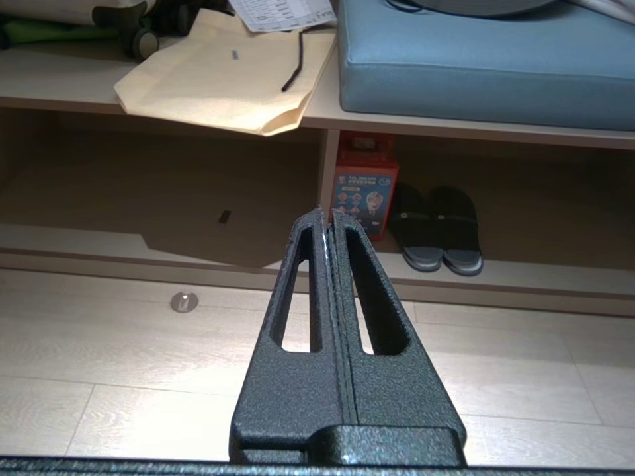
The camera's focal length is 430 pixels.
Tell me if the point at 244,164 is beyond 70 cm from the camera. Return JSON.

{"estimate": true}

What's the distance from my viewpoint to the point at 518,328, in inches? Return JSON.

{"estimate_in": 37.1}

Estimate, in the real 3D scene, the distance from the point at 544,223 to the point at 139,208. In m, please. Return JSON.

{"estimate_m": 0.975}

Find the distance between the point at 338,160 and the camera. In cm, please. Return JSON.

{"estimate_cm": 87.9}

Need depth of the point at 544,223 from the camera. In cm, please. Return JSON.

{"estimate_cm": 107.7}

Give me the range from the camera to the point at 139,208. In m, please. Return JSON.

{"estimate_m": 1.001}

